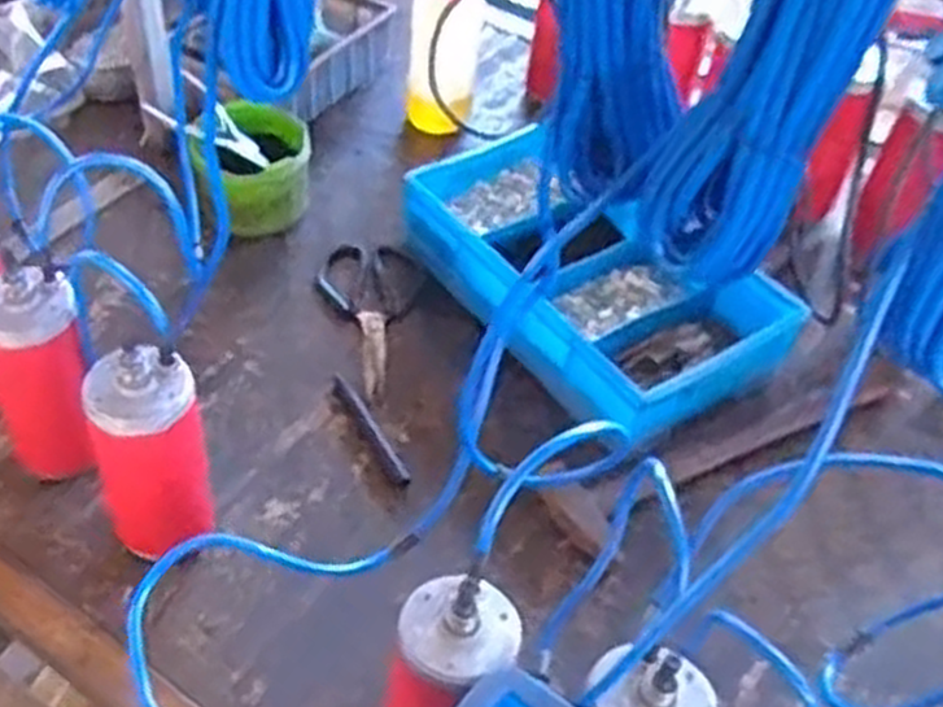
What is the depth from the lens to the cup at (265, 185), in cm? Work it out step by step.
Edge pixels: (247, 100), (247, 239)
Actual size parallel to the image plane ≈ 14.1 cm
Apparent size = 239 - 100 = 139 px
Focal length ≈ 1030 px
Depth = focal length × actual size / apparent size = 1030 × 14.1 / 139 = 104.5 cm
